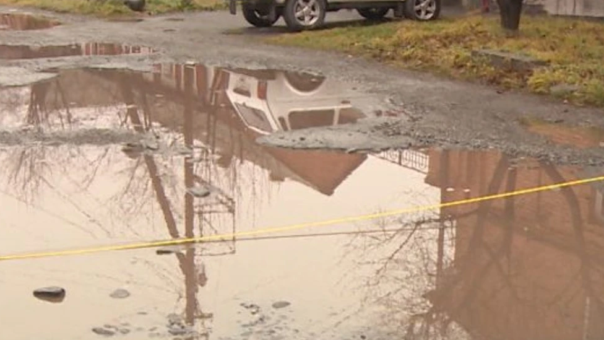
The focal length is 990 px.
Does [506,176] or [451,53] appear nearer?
[506,176]

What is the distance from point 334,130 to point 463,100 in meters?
2.31

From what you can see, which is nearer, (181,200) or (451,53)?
(181,200)

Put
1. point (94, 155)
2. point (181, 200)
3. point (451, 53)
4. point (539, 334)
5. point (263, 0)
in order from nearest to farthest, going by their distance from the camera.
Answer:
point (539, 334) → point (181, 200) → point (94, 155) → point (451, 53) → point (263, 0)

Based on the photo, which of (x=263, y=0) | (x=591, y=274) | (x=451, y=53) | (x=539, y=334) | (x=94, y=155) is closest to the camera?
(x=539, y=334)

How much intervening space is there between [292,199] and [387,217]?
0.75 m

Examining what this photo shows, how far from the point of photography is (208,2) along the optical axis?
25113mm

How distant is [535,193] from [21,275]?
3.63m

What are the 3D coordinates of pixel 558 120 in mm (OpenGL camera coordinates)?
(2456, 478, -9661)

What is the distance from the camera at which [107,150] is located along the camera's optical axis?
8.19 m

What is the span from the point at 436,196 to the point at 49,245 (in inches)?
107

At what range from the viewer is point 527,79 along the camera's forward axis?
1138 cm

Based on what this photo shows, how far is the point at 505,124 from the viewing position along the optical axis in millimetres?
9413

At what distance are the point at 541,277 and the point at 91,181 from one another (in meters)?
3.38

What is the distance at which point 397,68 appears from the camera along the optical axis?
13193 millimetres

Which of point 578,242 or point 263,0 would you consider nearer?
point 578,242

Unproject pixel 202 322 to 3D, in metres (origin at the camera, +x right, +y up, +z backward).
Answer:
(-0.47, -0.72, -4.68)

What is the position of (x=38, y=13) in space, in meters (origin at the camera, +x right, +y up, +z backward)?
(-6.46, 3.84, -23.97)

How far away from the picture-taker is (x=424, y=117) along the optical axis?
31.7 ft

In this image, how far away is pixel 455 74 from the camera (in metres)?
12.3

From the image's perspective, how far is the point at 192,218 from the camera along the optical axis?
6367 millimetres

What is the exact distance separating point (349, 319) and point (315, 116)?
5.22 m

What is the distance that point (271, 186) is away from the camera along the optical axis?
7.17 m
